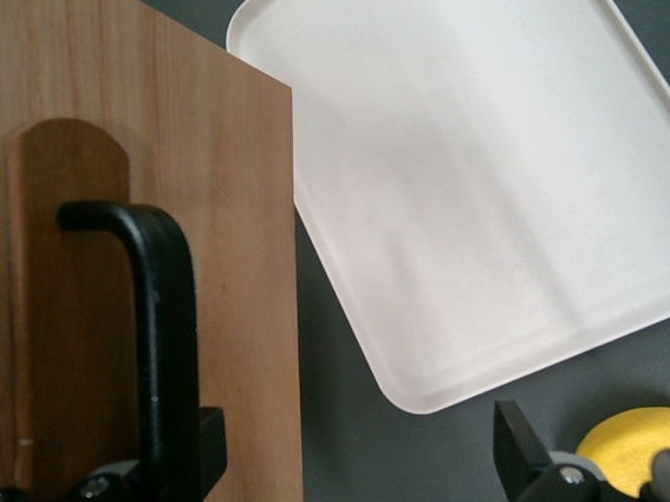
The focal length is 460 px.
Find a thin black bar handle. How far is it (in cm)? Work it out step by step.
Pixel: (150, 236)
Opposite edges: (113, 203), (201, 488)
Size in the image = √((201 - 113)² + (488 - 203)²) = 298 px
Physical size ≈ 7.0 cm
Depth = focal length · physical size / size in the image = 460 · 7.0 / 298 = 10.8 cm
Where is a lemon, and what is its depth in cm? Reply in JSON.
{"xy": [623, 445], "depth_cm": 26.1}
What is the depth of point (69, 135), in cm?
12.3
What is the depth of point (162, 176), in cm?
15.4
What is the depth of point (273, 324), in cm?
20.3
